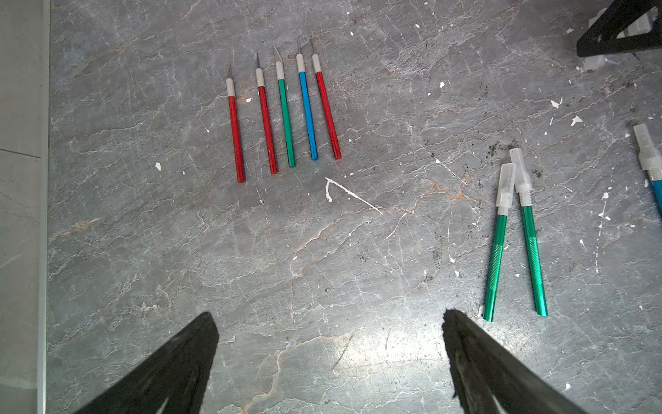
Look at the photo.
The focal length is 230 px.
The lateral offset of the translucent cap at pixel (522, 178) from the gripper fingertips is 18.3 cm right.
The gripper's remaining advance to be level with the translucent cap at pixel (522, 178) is 14.2 cm.
